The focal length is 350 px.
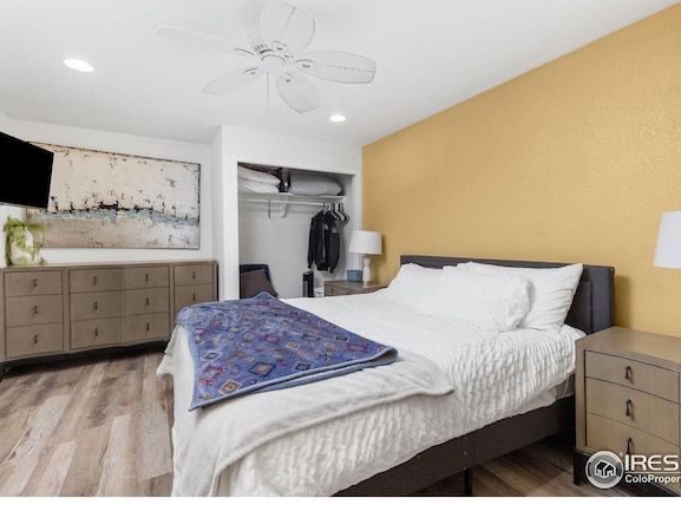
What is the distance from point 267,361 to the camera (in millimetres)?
1309

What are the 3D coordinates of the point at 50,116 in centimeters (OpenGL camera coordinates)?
(-267, 128, -331)

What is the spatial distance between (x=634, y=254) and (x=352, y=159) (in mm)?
3017

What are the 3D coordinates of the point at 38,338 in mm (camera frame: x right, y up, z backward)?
(-2651, -728, -3145)

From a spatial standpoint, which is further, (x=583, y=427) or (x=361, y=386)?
(x=583, y=427)

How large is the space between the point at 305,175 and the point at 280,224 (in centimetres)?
73

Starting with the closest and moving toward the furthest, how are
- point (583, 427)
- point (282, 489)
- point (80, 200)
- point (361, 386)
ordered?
point (282, 489), point (361, 386), point (583, 427), point (80, 200)

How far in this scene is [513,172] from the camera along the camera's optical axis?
8.27ft

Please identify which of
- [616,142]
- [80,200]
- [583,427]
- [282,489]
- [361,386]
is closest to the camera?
[282,489]

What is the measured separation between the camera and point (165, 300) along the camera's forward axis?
3.66 meters

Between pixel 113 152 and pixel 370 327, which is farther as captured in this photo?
pixel 113 152

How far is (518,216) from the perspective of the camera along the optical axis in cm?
250

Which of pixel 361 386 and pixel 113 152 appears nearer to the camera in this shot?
pixel 361 386

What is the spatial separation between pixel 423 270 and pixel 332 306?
0.83 m

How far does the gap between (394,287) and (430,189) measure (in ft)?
3.46

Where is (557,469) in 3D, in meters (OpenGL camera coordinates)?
(1.10, -1.08, -1.71)

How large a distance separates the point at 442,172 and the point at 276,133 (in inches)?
70.9

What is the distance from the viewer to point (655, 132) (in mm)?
1800

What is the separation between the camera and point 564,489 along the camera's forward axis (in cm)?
156

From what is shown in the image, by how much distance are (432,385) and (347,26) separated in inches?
73.9

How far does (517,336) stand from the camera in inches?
68.3

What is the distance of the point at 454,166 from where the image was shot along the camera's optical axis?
3.00 m

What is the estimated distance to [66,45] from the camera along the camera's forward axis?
6.99 feet
